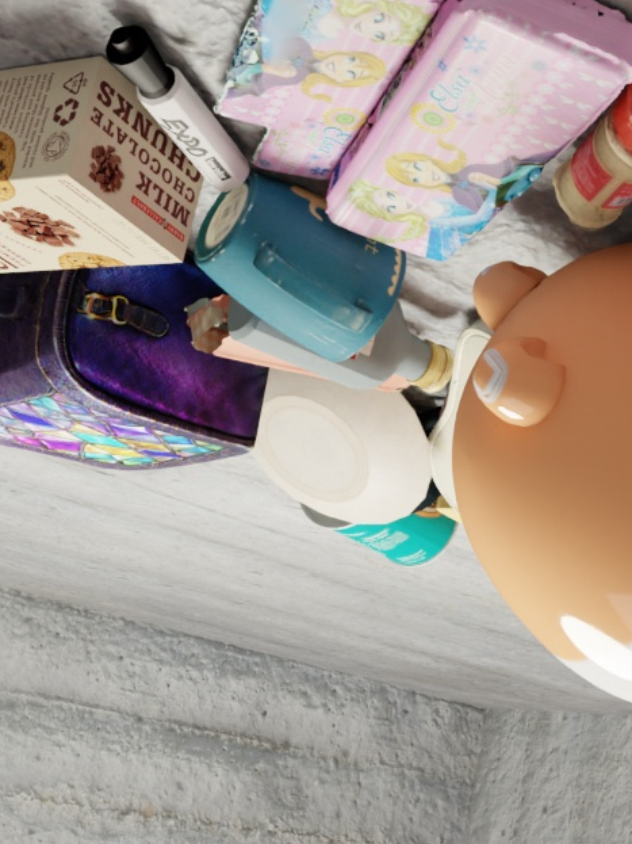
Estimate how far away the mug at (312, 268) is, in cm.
72.4
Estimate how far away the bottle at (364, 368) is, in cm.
83.9
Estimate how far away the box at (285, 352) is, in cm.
87.1
